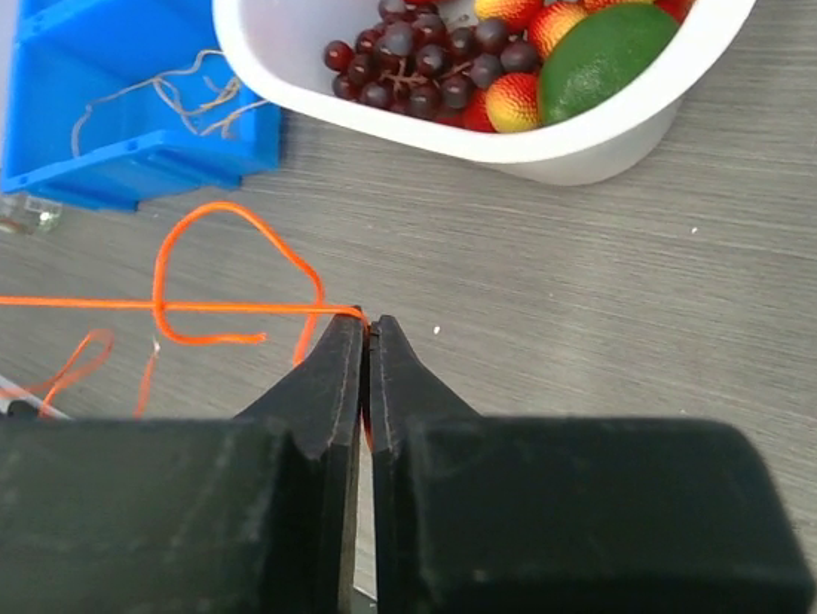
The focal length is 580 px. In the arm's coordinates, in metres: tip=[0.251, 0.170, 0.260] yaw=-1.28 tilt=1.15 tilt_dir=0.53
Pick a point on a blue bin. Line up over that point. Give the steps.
Blue bin: pixel (116, 3)
Going straight down, the gripper lands at: (563, 361)
Offset right in the image ≈ -0.313 m
Offset up in the image ≈ 0.288 m
Image right, in the arm's axes = (cos(yaw), sin(yaw)) = (cos(-1.28), sin(-1.28)) = (0.287, -0.958)
Image up, in the arm's axes = (-sin(yaw), cos(yaw)) = (0.958, 0.287)
Move = offset right × image right + offset up × image up = -0.313 × (0.287, -0.958) + 0.288 × (0.958, 0.287) = (0.186, 0.383) m
Goal = tip + move = (0.251, 0.170) + (0.186, 0.383) = (0.437, 0.553) m
Distance to move = √(0.186² + 0.383²) = 0.426 m
Already lined up (within 0.02 m)? 0.426 ≥ 0.02, so no
